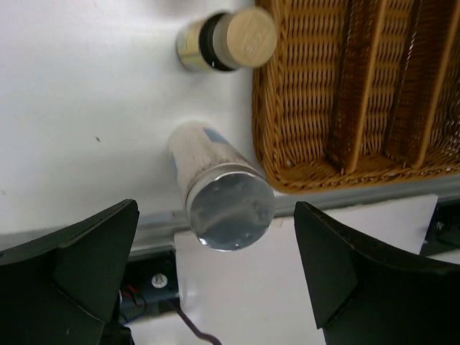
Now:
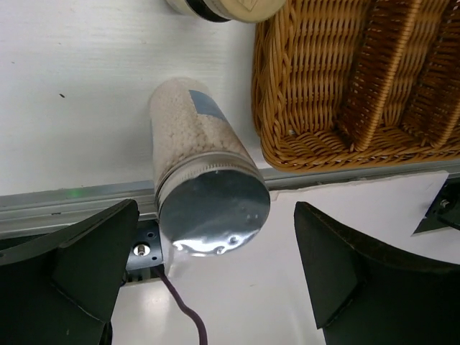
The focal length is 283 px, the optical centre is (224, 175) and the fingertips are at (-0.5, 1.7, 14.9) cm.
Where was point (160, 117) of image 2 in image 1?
[181, 147]
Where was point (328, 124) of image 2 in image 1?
[320, 155]
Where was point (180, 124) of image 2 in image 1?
[199, 149]
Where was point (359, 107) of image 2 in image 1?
[344, 138]
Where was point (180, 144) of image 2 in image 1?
[201, 162]
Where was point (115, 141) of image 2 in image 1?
[138, 177]
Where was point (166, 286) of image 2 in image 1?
[182, 319]
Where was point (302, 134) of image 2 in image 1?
[298, 164]
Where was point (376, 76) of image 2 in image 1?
[354, 111]
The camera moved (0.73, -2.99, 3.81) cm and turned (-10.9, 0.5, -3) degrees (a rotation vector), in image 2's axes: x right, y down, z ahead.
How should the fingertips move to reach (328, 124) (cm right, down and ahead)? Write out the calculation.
Same point in image 1: (320, 155)
Lens distortion: small
Without the rotation = (320, 155) rotated by (10.9, -0.5, 3) degrees = (323, 105)
Shift in y = 105 - 124 = -19 px
Pixels from centre = 105 - 175 = -70 px
Depth = (focal length * move down - pixels from centre * move ahead) / shift = (283 * (-2.99) - (-70) * 3.81) / (-19) = (-846.17 - (-266.7)) / (-19) = -579.47 / (-19) = 30.5 cm
Right of the camera = (x - centre x) * depth / focal length = (328 - 224) * 30.5 / 283 = 11.2 cm
Down from the camera = (y - centre y) * depth / focal length = (124 - 175) * 30.5 / 283 = -5.5 cm
Offset = (right, down, depth) - fingertips = (11.2, -5.5, 30.5) - (-0.5, 1.7, 14.9) = (11.7, -7.2, 15.6) cm
Between the fingers? no
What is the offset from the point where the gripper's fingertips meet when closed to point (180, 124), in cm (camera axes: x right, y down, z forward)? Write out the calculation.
Same point in image 1: (199, 149)
Lens distortion: small
Without the rotation = (199, 149) rotated by (10.9, -0.5, 3) degrees = (198, 92)
Shift in y = 92 - 124 = -32 px
Pixels from centre = 92 - 175 = -83 px
Depth = (focal length * move down - pixels from centre * move ahead) / shift = (283 * (-2.99) - (-83) * 3.81) / (-32) = (-846.17 - (-316.23)) / (-32) = -529.94 / (-32) = 16.6 cm
Right of the camera = (x - centre x) * depth / focal length = (180 - 224) * 16.6 / 283 = -2.6 cm
Down from the camera = (y - centre y) * depth / focal length = (124 - 175) * 16.6 / 283 = -3.0 cm
Offset = (right, down, depth) - fingertips = (-2.6, -3.0, 16.6) - (-0.5, 1.7, 14.9) = (-2.1, -4.7, 1.7) cm
Between the fingers? no
